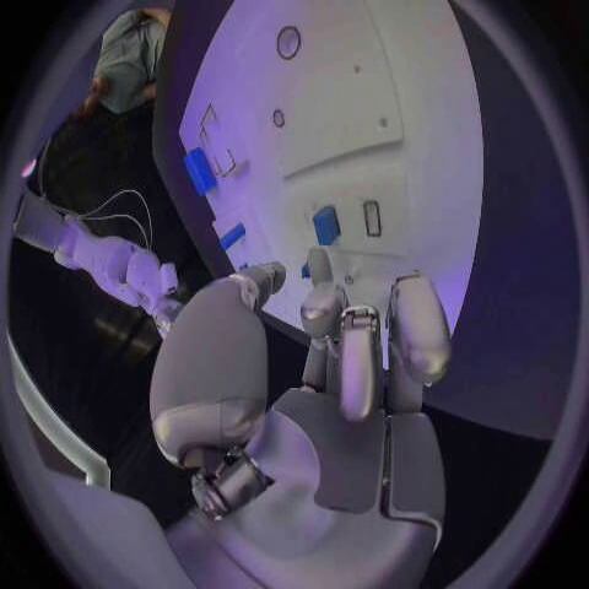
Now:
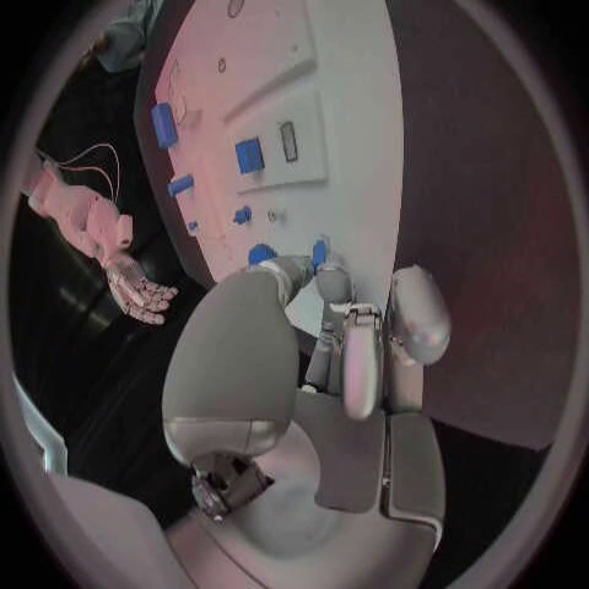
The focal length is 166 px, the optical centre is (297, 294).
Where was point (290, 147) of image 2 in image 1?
[372, 224]
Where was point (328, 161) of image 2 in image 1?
[409, 238]
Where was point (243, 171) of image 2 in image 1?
[322, 243]
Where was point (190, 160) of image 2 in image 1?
[238, 209]
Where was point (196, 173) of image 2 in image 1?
[248, 224]
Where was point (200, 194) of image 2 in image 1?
[254, 245]
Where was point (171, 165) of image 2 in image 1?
[211, 211]
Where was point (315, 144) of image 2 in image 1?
[400, 225]
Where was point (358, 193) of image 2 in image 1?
[434, 266]
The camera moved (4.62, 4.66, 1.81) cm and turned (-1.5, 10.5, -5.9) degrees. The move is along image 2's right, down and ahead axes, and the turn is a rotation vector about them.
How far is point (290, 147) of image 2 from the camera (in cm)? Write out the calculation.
Match in image 1: (372, 224)
Lens distortion: too large to triangulate
Depth ≈ 10.6 cm
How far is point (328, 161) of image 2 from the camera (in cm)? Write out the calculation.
Match in image 1: (409, 238)
Lens distortion: too large to triangulate
Depth ≈ 10.4 cm
